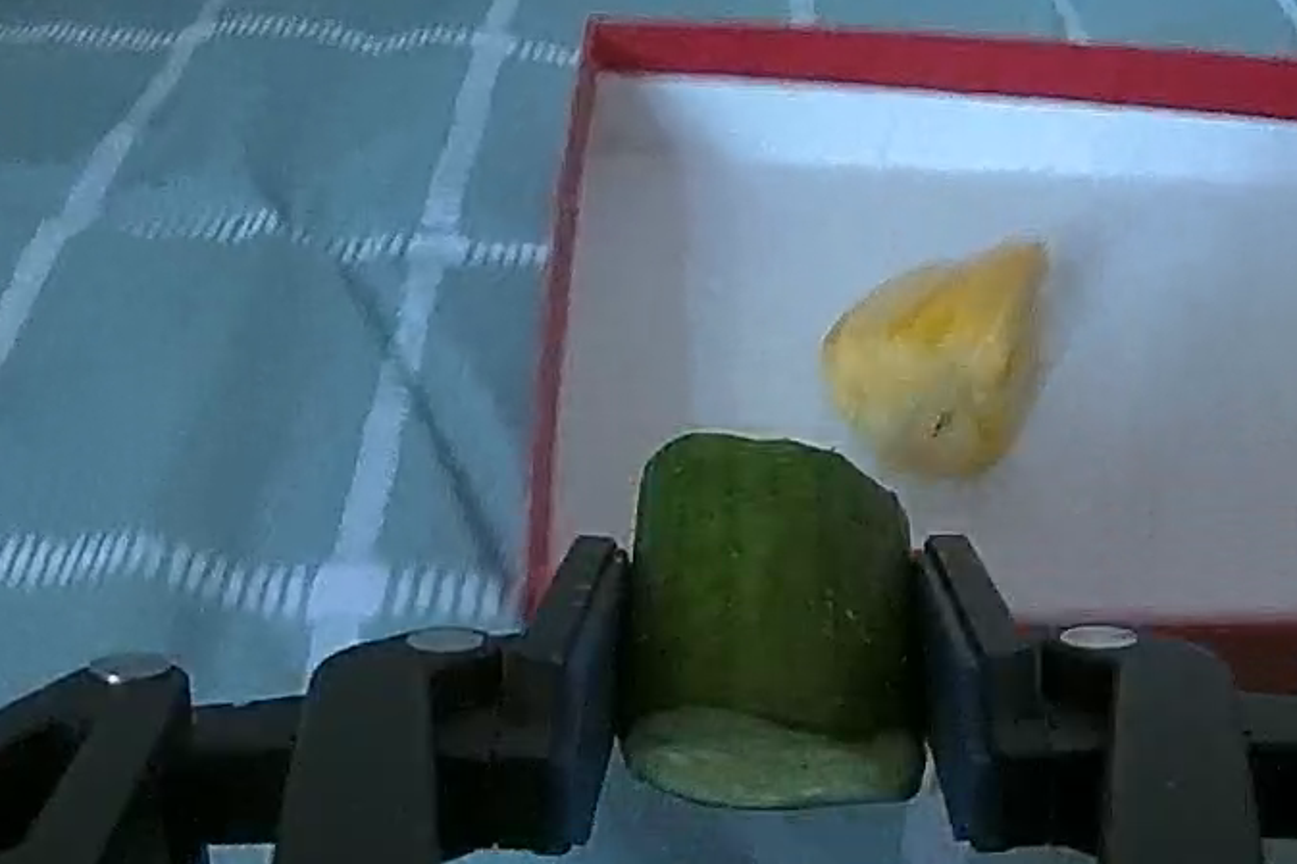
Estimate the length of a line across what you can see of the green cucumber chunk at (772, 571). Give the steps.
Physical span: about 3.7 cm
Opposite edges: (772, 439), (772, 809)
Span in the image = 809 - 439 = 370 px
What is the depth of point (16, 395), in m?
0.25
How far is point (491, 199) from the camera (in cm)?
32.6
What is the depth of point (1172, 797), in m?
0.08
